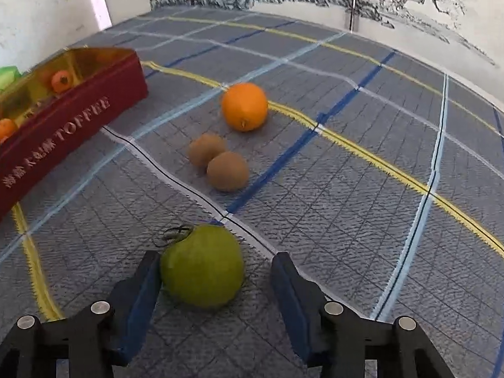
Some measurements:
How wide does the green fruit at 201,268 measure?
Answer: Close to 3.7 cm.
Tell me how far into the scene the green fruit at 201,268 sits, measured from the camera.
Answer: Roughly 10.2 cm from the viewpoint.
